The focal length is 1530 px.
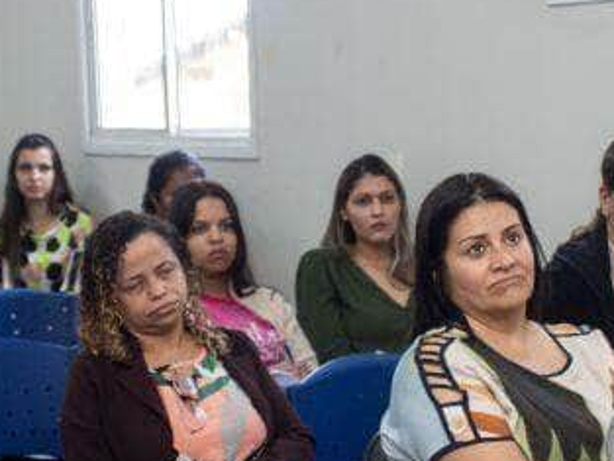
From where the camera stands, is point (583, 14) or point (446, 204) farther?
point (583, 14)

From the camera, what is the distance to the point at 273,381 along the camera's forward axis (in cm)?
337

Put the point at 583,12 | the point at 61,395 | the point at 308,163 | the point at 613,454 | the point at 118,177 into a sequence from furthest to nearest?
the point at 118,177 > the point at 308,163 > the point at 583,12 > the point at 61,395 > the point at 613,454

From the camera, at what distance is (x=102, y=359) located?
320 cm

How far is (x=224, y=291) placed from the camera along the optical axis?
15.3 ft

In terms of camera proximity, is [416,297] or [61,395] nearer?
[416,297]

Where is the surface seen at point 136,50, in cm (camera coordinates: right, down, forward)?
(-74, -78, 660)

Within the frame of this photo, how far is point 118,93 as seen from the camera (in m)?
6.78

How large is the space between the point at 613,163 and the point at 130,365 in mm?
1352

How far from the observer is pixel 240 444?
323cm

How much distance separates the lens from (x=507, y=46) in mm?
4599

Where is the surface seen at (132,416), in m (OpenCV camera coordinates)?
(-0.36, 0.38, 3.12)

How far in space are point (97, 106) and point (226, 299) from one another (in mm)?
2464

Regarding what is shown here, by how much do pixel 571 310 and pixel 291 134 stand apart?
207cm

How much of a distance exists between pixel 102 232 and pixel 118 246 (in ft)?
0.31

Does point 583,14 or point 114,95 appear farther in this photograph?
point 114,95

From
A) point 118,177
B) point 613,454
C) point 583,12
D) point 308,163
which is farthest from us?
point 118,177

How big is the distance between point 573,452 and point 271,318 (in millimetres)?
2248

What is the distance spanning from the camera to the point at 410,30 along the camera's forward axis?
4.97 meters

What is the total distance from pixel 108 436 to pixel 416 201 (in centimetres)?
210

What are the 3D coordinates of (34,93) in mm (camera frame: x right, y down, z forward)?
(-1306, -658, 7276)

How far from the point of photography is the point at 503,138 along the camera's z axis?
183 inches

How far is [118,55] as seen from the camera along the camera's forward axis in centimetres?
673
